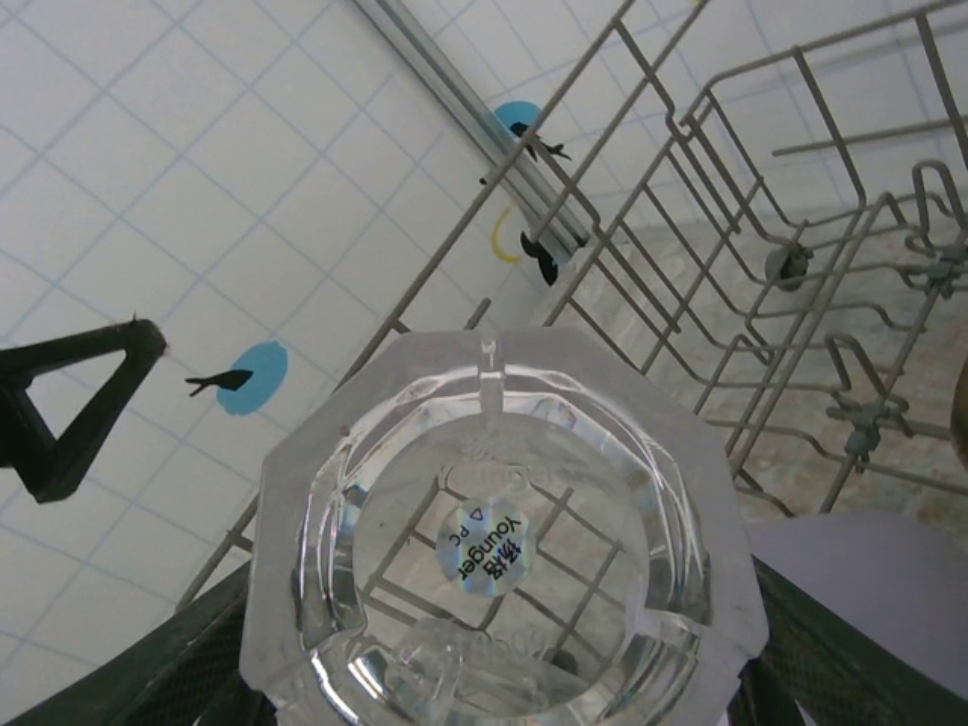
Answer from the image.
What gripper opening do I need for the rainbow-sheen sticker?

15 mm.

